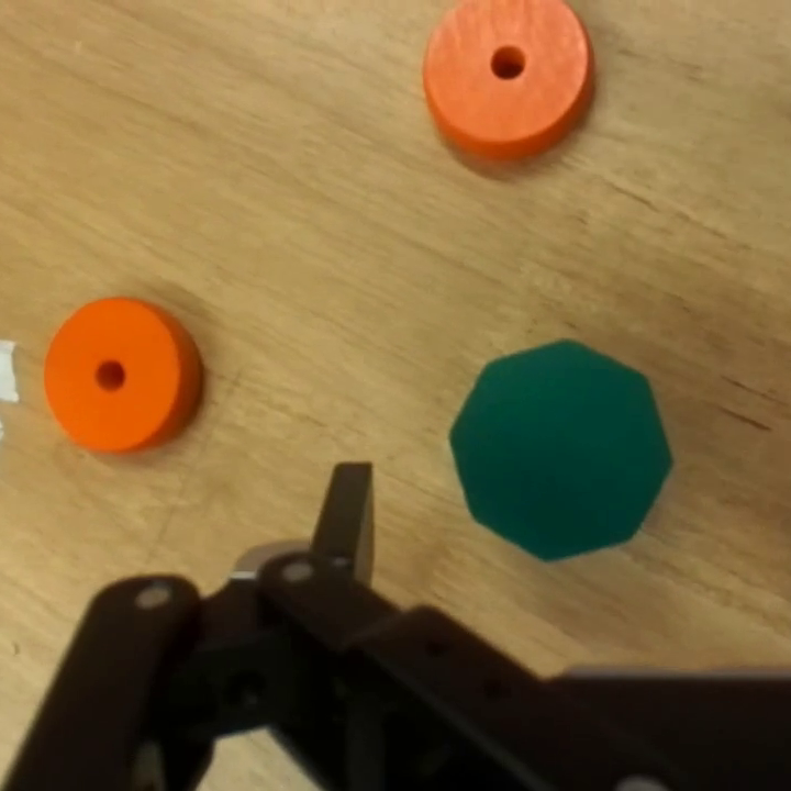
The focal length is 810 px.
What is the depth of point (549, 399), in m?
0.141
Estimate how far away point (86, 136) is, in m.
0.201
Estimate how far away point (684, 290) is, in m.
0.175
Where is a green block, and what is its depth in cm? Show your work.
Position in the image: (561, 449)
Edges: (531, 348), (589, 551)
Size in pixels = √((589 - 531)² + (551 - 348)²) = 211 px
Physical size ≈ 3.7 cm
Depth = focal length × physical size / size in pixels = 810 × 3.7 / 211 = 14.2 cm
